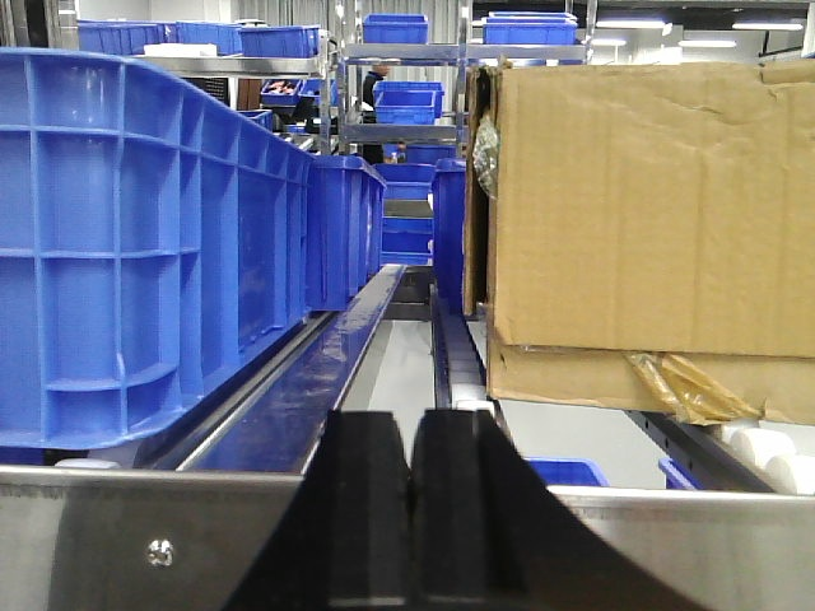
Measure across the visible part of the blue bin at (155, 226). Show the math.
Physical size ≈ 15.3 cm
Opposite edges: (155, 68), (155, 432)
Size in pixels = 432 − 68 = 364 px
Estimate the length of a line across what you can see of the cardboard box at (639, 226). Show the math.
Physical size ≈ 18.6 cm
Opposite edges: (639, 66), (639, 407)
Size in pixels = 407 − 66 = 341 px
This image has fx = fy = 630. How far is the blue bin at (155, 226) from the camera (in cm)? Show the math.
Distance from the camera = focal length × physical size ÷ size in pixels = 630 × 15.3 ÷ 364 = 26.5 cm
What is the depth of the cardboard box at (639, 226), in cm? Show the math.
Distance from the camera = focal length × physical size ÷ size in pixels = 630 × 18.6 ÷ 341 = 34.4 cm
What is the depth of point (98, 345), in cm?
26.0
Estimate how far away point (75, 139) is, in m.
0.246
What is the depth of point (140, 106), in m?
0.257
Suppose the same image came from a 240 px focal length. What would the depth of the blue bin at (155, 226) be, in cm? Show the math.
Distance from the camera = focal length × physical size ÷ size in pixels = 240 × 15.3 ÷ 364 = 10.1 cm
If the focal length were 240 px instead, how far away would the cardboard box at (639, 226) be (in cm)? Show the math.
Distance from the camera = focal length × physical size ÷ size in pixels = 240 × 18.6 ÷ 341 = 13.1 cm
